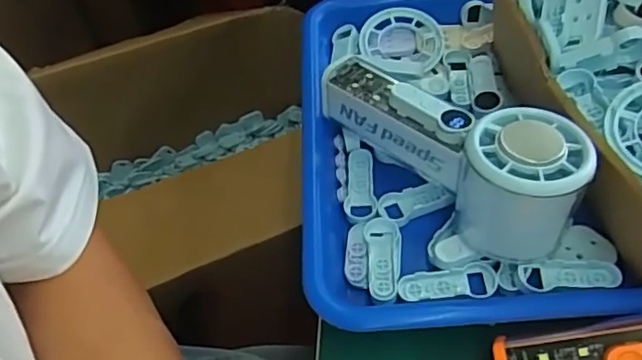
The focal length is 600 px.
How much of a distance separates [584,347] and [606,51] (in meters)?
0.152

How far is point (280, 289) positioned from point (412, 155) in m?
0.239

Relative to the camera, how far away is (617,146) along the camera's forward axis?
0.269m

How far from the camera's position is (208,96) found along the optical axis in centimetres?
90.3

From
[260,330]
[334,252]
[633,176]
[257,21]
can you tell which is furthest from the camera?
[257,21]

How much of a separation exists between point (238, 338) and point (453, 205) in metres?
0.252

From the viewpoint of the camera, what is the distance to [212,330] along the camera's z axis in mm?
509

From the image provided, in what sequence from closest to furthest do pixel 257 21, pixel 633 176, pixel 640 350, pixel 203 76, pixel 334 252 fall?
pixel 640 350 → pixel 633 176 → pixel 334 252 → pixel 257 21 → pixel 203 76

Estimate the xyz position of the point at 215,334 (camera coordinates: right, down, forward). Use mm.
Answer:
(-90, 132, 508)

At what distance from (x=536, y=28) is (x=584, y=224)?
4.22 inches

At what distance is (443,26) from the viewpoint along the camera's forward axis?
42.0 cm

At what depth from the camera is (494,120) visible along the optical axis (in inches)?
11.33

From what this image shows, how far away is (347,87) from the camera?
338mm

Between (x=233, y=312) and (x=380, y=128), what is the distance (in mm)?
257

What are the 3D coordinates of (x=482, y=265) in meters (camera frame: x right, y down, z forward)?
(0.084, 0.044, 0.310)

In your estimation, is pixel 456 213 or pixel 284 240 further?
pixel 284 240

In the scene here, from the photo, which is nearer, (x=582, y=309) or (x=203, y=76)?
(x=582, y=309)

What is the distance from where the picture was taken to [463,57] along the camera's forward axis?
0.400 meters

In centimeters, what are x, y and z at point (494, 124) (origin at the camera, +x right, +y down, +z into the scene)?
(8.3, -2.6, 28.6)

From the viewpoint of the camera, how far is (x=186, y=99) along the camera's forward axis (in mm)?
907

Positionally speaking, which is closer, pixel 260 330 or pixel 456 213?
pixel 456 213

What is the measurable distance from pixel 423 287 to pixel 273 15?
0.547 meters

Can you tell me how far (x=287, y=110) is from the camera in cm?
92.1
